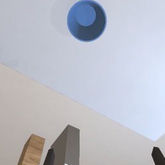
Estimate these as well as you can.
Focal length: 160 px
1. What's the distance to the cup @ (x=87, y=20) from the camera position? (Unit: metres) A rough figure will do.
About 0.45 m.
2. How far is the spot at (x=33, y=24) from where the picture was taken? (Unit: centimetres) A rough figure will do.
46 cm or so.
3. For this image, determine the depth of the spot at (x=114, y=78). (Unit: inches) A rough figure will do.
It's 21 in away.
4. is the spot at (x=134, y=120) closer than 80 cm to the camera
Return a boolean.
True
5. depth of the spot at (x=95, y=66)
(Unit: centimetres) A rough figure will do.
52 cm, roughly.
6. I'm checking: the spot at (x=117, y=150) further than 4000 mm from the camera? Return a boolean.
False
